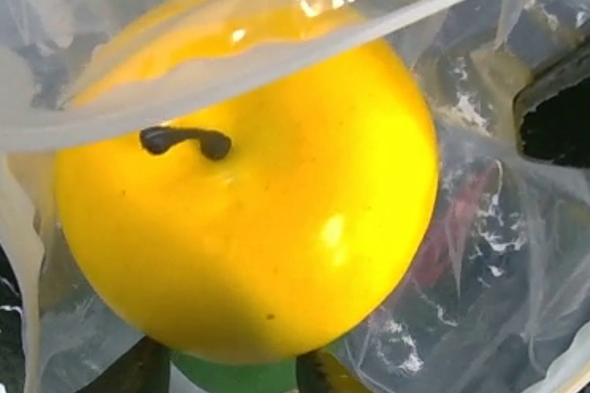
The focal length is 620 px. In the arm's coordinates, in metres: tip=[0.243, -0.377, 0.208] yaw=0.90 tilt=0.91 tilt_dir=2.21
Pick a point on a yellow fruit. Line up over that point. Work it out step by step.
Yellow fruit: at (248, 244)
Where the gripper would land: (233, 355)
Error right in the picture ≈ -0.008 m, ignoring height (the point only appears right of the landing spot because of the viewpoint)
Error up in the picture ≈ 0.024 m
Picture right, in the arm's axes = (cos(yaw), sin(yaw)) = (cos(0.90), sin(0.90)) = (0.622, 0.783)
Picture up, in the arm's axes = (-sin(yaw), cos(yaw)) = (-0.783, 0.622)
Move = error right · picture right + error up · picture up = -0.008 · (0.622, 0.783) + 0.024 · (-0.783, 0.622) = (-0.024, 0.009) m
Target = tip + move = (0.243, -0.377) + (-0.024, 0.009) = (0.219, -0.368) m
Distance to move = √((-0.024)² + 0.009²) = 0.026 m
Lined up already (within 0.02 m)? 0.026 ≥ 0.02, so no
